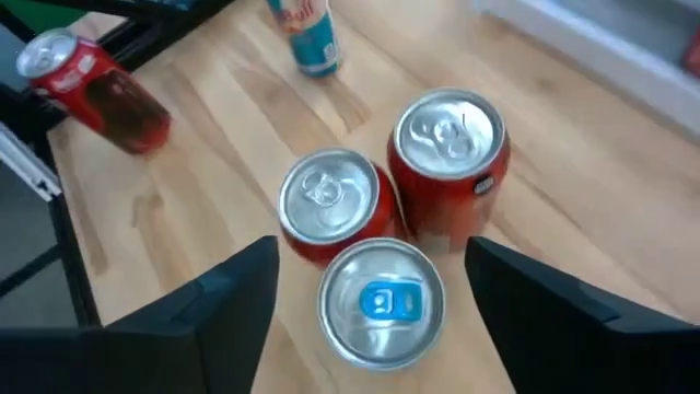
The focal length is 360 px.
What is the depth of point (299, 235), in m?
0.177
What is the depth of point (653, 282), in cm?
23.6
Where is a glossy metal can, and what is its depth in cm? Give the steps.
Position in the image: (383, 289)
Endpoints: (381, 238), (381, 369)
Apparent size = 369 − 238 = 131 px
Actual size ≈ 5.2 cm
Distance from the camera = focal length × actual size / apparent size = 360 × 5.2 / 131 = 14.3 cm
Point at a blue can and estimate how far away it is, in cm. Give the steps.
Position in the image: (302, 26)
Endpoints: (289, 41), (332, 21)
Apparent size = √((332 − 289)² + (41 − 21)²) = 47 px
Actual size ≈ 4.4 cm
Distance from the camera = focal length × actual size / apparent size = 360 × 4.4 / 47 = 33.7 cm
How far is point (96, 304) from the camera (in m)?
0.328
